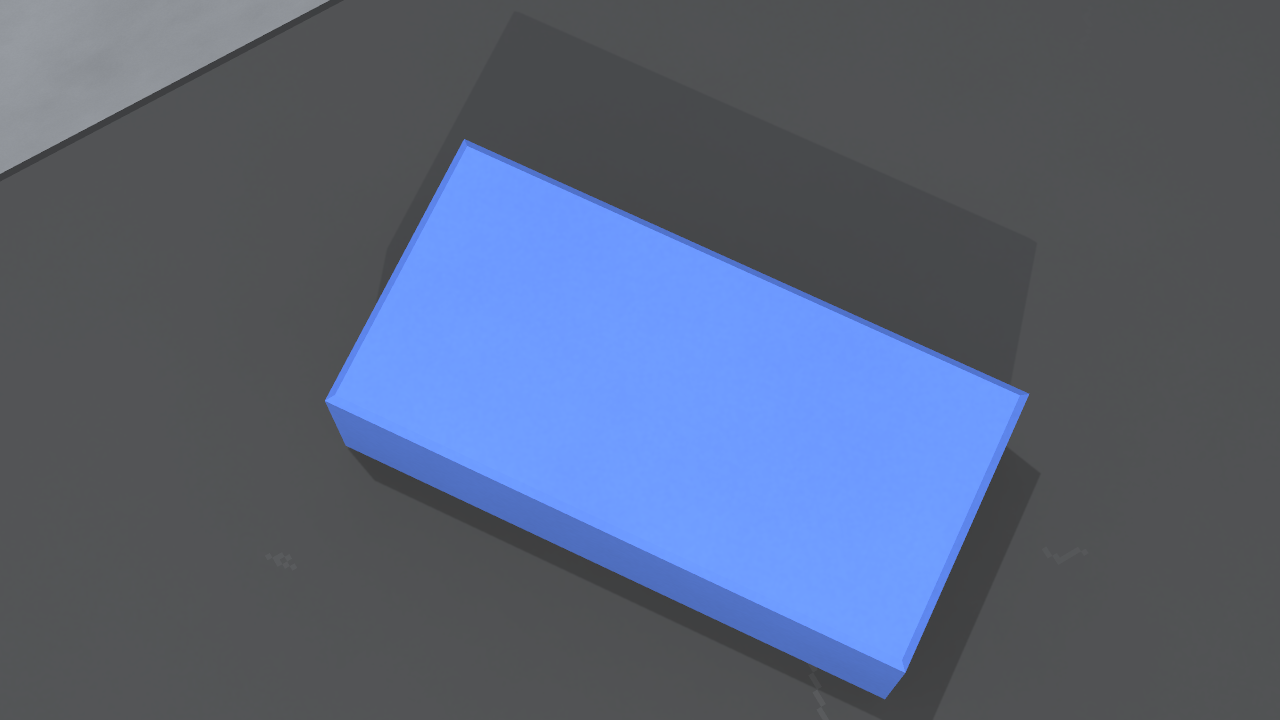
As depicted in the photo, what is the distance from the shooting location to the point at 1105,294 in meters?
0.328

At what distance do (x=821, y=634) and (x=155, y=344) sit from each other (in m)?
0.103

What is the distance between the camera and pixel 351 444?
12.50 inches

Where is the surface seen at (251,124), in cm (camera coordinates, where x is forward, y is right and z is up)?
(33.4, -5.6, 3.4)

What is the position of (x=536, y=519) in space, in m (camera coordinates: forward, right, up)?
(0.306, -0.014, -0.021)

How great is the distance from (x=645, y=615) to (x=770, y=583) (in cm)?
3.0

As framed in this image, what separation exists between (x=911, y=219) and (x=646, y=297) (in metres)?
0.050

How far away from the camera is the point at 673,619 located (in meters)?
0.315

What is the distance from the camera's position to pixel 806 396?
0.297 m

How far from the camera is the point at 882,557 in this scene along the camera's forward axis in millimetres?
291

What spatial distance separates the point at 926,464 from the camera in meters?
0.295

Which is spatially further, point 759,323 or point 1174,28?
point 1174,28

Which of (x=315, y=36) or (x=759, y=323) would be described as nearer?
(x=759, y=323)

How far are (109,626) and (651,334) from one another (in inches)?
3.30

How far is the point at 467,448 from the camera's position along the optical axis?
295 mm

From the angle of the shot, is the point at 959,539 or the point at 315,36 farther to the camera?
the point at 315,36

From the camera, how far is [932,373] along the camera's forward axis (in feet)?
0.978
